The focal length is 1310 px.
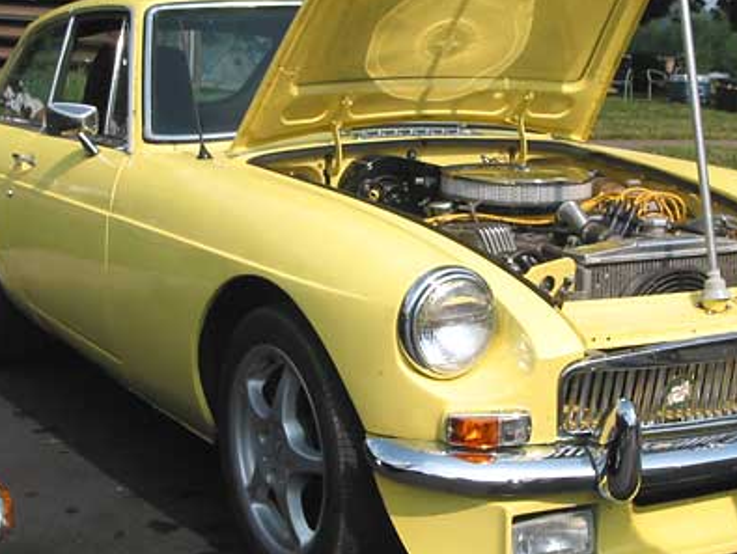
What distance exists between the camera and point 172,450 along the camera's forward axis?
4.57 metres

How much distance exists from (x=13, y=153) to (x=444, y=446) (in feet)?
8.80

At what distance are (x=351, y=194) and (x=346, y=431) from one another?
0.89 metres

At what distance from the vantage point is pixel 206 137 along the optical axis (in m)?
4.25

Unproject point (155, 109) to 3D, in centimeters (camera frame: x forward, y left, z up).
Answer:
(426, 69, 54)

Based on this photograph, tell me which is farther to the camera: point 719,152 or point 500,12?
point 719,152

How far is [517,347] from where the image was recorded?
9.70 feet

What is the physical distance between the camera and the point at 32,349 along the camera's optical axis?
18.2 feet

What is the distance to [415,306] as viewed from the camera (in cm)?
295

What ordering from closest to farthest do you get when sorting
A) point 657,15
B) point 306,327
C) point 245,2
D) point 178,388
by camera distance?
point 306,327, point 178,388, point 245,2, point 657,15

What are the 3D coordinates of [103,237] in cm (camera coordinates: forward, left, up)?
(415, 83, 12)

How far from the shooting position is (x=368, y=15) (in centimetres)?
407

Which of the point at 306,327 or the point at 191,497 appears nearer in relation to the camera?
the point at 306,327

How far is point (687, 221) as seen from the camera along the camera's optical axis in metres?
4.10

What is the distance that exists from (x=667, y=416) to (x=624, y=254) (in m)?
0.53

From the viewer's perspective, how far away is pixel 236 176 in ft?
12.5

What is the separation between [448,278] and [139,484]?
171 centimetres

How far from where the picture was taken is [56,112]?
167 inches

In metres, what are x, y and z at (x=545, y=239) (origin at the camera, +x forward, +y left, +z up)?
(4.01, -0.54, 0.11)

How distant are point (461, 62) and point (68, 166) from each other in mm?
1400

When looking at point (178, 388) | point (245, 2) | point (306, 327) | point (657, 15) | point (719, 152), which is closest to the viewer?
point (306, 327)

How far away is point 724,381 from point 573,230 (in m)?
0.91

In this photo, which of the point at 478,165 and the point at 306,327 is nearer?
the point at 306,327
